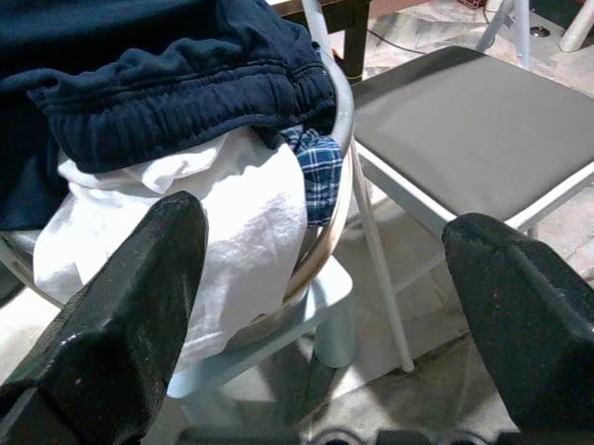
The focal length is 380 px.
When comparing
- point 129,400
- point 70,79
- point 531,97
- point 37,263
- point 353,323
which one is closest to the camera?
point 129,400

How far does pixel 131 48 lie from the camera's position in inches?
9.25

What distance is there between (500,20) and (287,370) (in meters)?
0.804

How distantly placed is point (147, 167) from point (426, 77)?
592 millimetres

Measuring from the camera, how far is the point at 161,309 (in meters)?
0.070

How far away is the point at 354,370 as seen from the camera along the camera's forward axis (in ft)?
2.535

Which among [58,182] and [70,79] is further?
[58,182]

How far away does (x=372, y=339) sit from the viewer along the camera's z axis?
2.646 ft

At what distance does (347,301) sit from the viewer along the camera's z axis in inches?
22.74

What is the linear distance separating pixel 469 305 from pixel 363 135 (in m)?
0.508

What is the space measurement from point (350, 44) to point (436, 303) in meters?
0.621

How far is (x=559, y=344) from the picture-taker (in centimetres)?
6.0

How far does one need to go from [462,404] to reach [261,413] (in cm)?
39.1

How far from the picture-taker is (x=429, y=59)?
0.716 metres

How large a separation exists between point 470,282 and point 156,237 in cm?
7.1

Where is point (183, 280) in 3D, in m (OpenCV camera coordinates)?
(-0.025, 0.013, 0.082)

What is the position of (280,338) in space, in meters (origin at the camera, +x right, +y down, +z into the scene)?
(-0.023, 0.168, 0.525)

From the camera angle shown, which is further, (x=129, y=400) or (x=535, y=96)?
(x=535, y=96)

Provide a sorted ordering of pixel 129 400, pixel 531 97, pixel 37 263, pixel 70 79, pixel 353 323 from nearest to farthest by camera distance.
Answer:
1. pixel 129 400
2. pixel 70 79
3. pixel 37 263
4. pixel 531 97
5. pixel 353 323

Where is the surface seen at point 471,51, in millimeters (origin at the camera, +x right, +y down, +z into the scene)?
(341, -330, 732)

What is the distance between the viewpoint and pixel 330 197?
271 mm

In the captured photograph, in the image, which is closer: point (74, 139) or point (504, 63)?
point (74, 139)

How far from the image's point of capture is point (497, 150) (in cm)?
53.5
